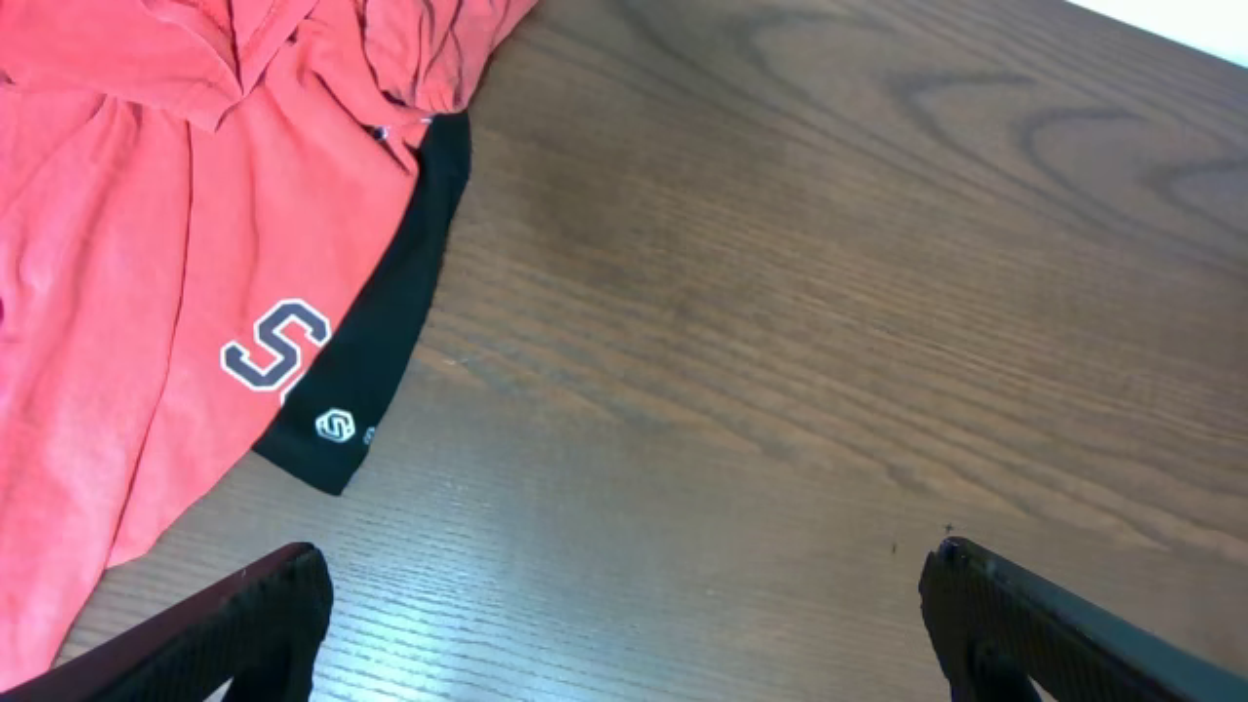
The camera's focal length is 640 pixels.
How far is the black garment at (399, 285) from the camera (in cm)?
34.1
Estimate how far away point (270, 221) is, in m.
0.32
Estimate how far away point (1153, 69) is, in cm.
44.2
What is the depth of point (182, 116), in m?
0.31
